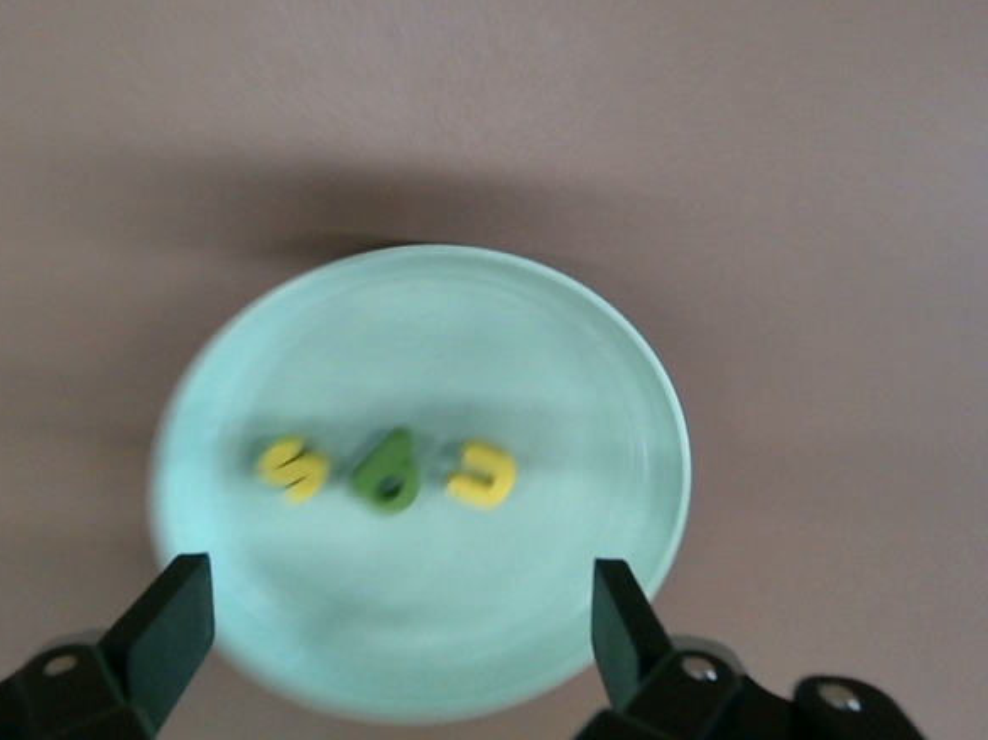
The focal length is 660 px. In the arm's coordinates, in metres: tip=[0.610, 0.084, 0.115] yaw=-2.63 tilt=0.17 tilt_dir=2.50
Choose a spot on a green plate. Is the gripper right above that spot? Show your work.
Green plate: pixel (414, 337)
Going straight down, the gripper lands at: (404, 416)
Gap right in the picture ~ 0.005 m
Gap up in the picture ~ 0.034 m
Picture right, in the arm's axes = (cos(yaw), sin(yaw)) = (cos(-2.63), sin(-2.63)) = (-0.872, -0.490)
Picture up, in the arm's axes = (-sin(yaw), cos(yaw)) = (0.490, -0.872)
Move = gap right * picture right + gap up * picture up = 0.005 * (-0.872, -0.490) + 0.034 * (0.490, -0.872) = (0.012, -0.032) m
Target = tip + move = (0.610, 0.084) + (0.012, -0.032) = (0.622, 0.052) m
Distance to move = sqrt(0.012**2 + (-0.032)**2) = 0.034 m
Lined up (within 0.02 m)? 0.034 >= 0.02, so no
